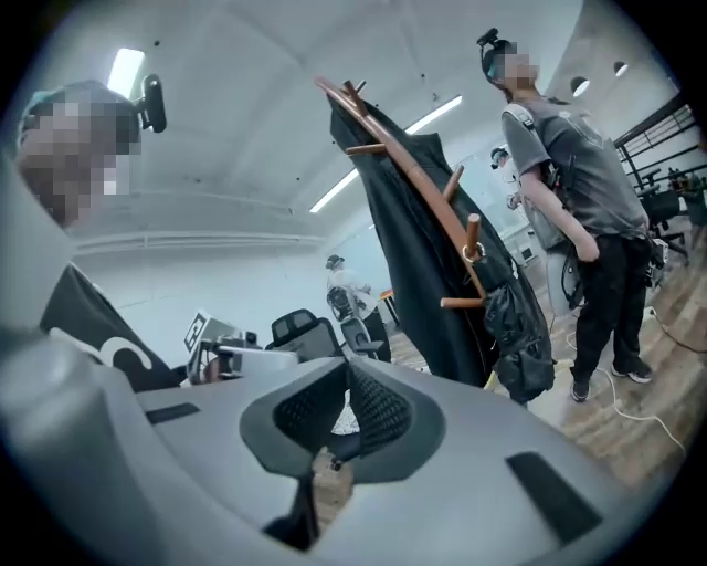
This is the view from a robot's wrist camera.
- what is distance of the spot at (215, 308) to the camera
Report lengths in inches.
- 90 inches
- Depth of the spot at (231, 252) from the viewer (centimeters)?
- 285 centimeters
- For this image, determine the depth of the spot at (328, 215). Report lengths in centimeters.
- 438 centimeters
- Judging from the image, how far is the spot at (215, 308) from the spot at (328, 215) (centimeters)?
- 346 centimeters
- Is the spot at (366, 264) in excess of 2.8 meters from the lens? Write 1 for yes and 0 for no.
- 1
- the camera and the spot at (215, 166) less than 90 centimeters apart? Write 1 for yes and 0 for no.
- 0
